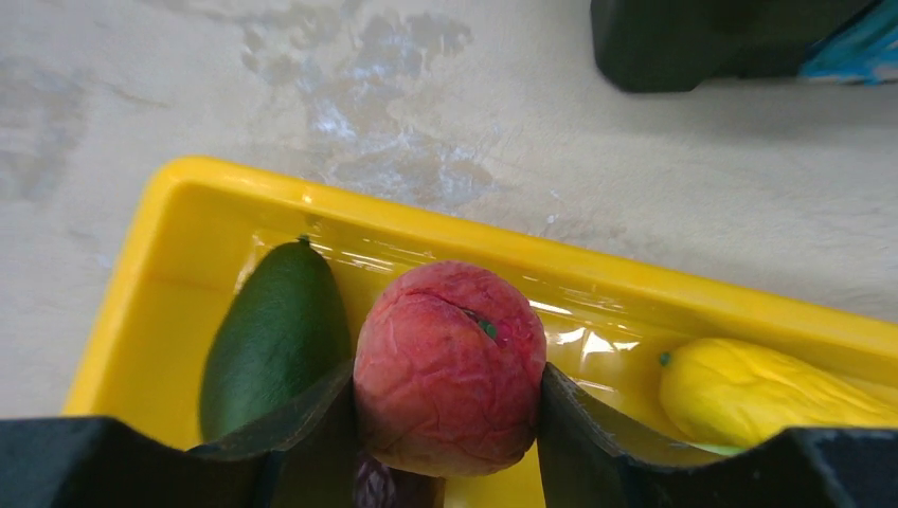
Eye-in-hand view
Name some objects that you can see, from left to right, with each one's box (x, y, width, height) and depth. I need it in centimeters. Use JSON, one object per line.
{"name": "yellow plastic bin", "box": [65, 158, 833, 350], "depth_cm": 19.2}
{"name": "green avocado", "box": [199, 236, 153, 205], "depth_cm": 17.3}
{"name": "yellow fruit", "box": [660, 339, 238, 109], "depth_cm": 16.6}

